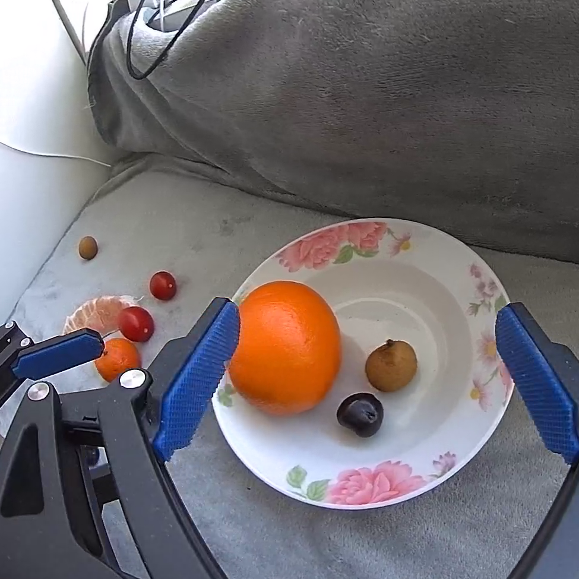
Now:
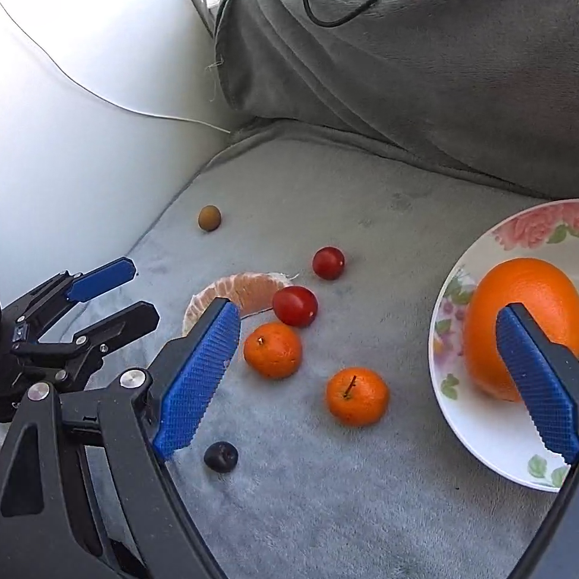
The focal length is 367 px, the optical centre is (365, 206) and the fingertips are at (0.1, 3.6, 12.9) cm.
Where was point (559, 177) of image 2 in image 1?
[357, 197]
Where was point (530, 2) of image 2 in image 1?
[275, 36]
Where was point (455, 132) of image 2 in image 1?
[266, 160]
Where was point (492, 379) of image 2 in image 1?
[249, 392]
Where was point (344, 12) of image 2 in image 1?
[147, 65]
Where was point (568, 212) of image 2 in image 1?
[354, 233]
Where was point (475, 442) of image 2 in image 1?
[244, 449]
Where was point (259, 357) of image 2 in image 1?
[102, 367]
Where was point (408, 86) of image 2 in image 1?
[219, 122]
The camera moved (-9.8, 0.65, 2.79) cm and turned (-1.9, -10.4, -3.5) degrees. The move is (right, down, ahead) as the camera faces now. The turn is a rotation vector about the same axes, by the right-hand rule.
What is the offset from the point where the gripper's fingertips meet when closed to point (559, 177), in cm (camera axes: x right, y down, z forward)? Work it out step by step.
In image 1: (357, 197)
Lens distortion: too large to triangulate
Estimated depth ≈ 24.1 cm
Right of the camera ≈ 14.2 cm
Down from the camera ≈ -2.1 cm
From the fingertips = (right, down, depth) − fingertips = (14.2, -2.1, 24.1) − (0.1, 3.6, 12.9) = (14.1, -5.7, 11.2) cm
Between the fingers? no
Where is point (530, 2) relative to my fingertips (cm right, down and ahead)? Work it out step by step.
In image 1: (275, 36)
Lens distortion: too large to triangulate
Estimated depth ≈ 15.8 cm
Right of the camera ≈ 8.7 cm
Down from the camera ≈ -10.8 cm
From the fingertips = (right, down, depth) − fingertips = (8.7, -10.8, 15.8) − (0.1, 3.6, 12.9) = (8.6, -14.4, 2.9) cm
Between the fingers? no
